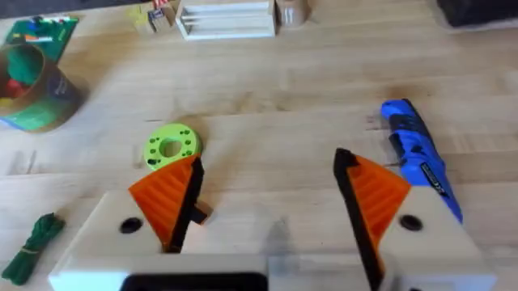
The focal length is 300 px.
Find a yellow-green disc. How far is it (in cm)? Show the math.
Pixel: (175, 137)
Edge pixels: (144, 153), (196, 133)
Size in pixels = √((196 - 144)² + (153 - 133)²) = 56 px
Actual size ≈ 8.9 cm
Distance from the camera = focal length · actual size / size in pixels = 300 · 8.9 / 56 = 47.7 cm
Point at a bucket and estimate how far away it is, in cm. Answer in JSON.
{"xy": [44, 107], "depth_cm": 49.8}
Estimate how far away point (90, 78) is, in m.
0.598
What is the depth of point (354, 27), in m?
0.566
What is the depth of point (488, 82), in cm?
48.0
